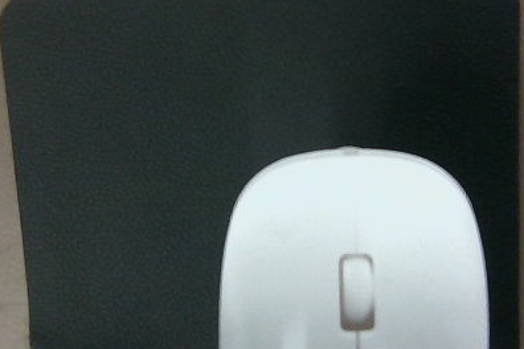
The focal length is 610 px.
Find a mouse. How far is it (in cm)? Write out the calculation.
Position in the image: (353, 283)
Endpoints: (220, 313), (487, 313)
Span in pixels = 487 - 220 = 267 px
Real span ≈ 5.7 cm
Depth = focal length × real span / span in pixels = 610 × 5.7 / 267 = 13.0 cm
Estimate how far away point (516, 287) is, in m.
0.196
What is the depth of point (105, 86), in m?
0.186
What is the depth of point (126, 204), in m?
0.191
